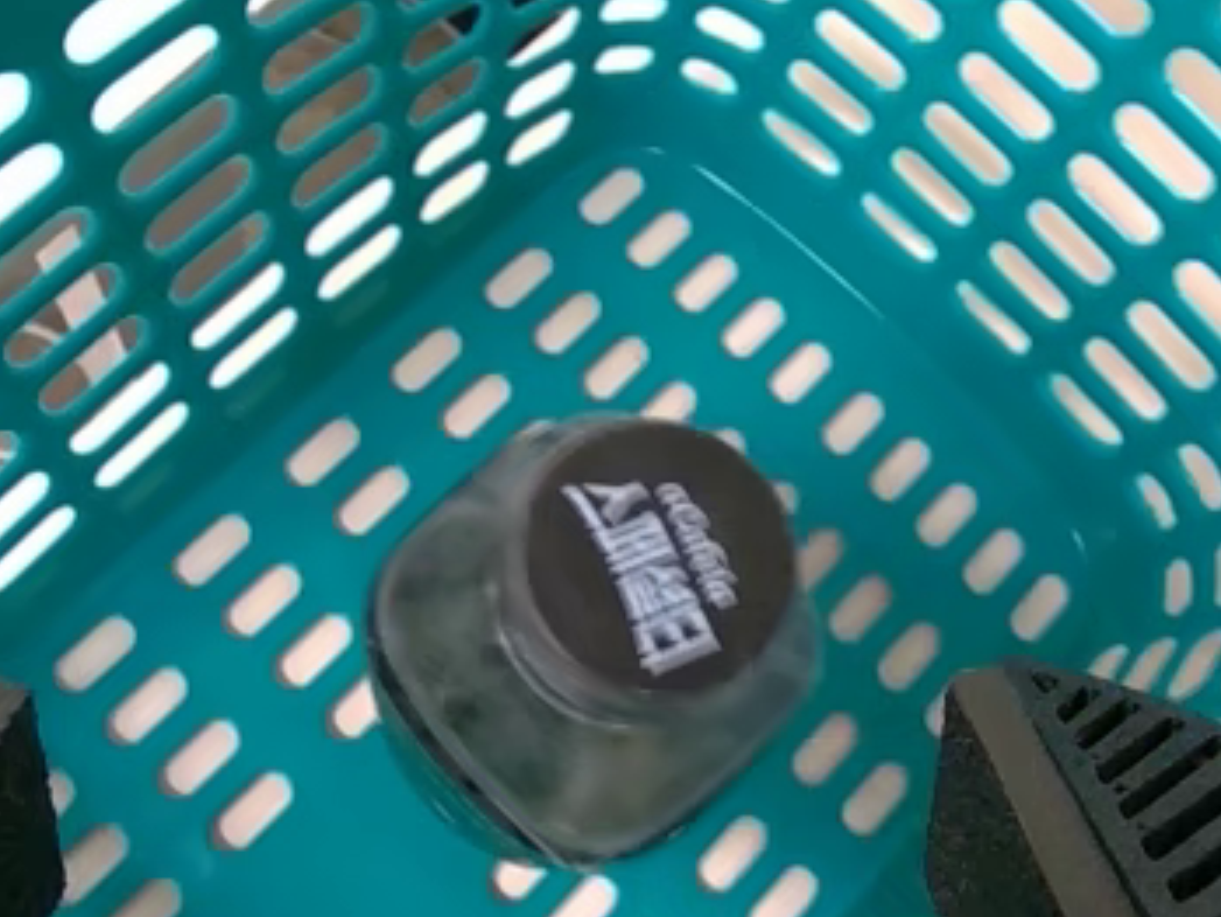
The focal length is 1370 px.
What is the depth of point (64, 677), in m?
0.327
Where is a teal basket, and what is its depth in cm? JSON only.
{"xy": [43, 194], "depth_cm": 22.9}
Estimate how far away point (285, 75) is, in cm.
25.9
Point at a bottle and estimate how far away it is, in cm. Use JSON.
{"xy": [589, 631], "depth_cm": 17.7}
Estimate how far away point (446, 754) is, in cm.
21.3
